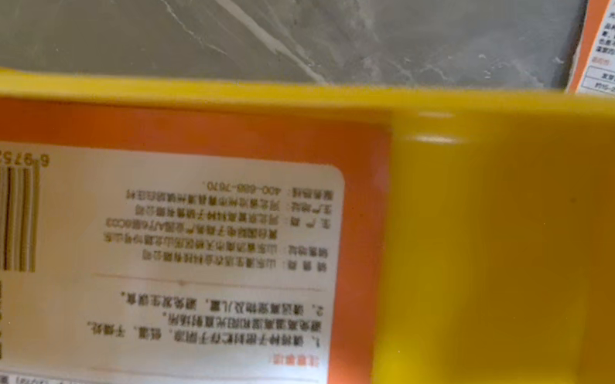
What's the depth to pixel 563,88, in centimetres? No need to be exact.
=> I'd estimate 26 cm.
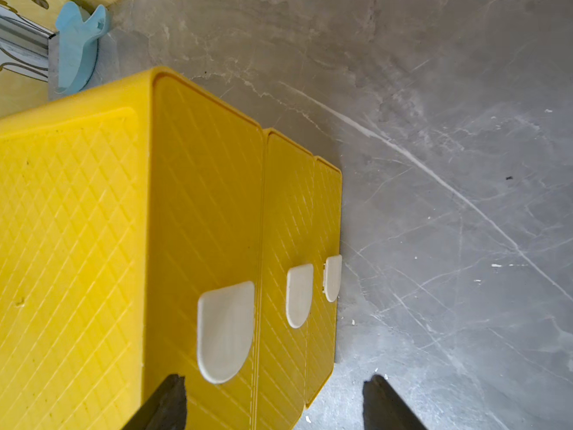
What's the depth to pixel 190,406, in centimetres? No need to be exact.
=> I'd estimate 11 cm.
